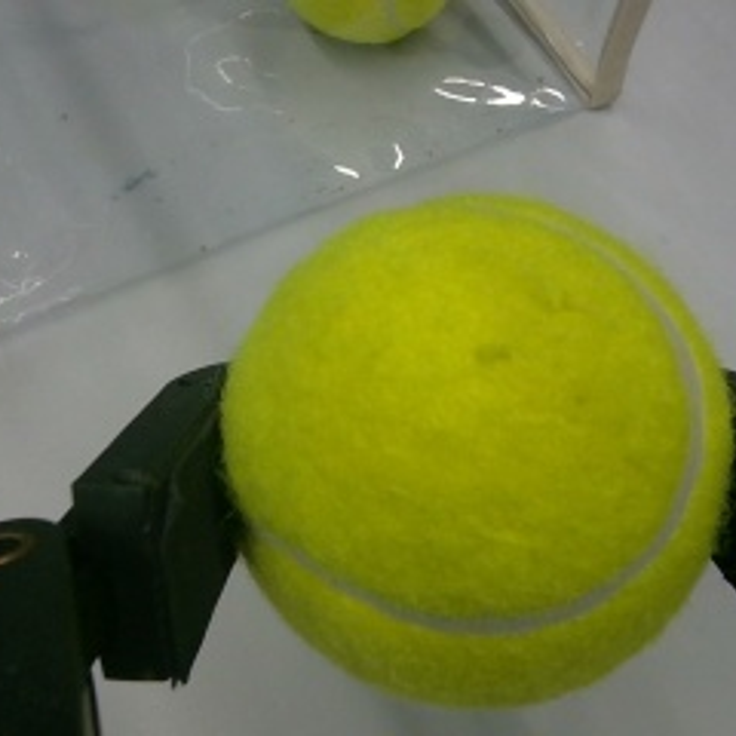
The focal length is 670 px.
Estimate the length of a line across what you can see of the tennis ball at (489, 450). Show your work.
Real span ≈ 6.0 cm
Endpoints: (225, 450), (731, 450)
Span in pixels = 731 - 225 = 506 px
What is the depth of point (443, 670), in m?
0.070
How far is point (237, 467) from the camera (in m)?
0.081
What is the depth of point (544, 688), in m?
0.072
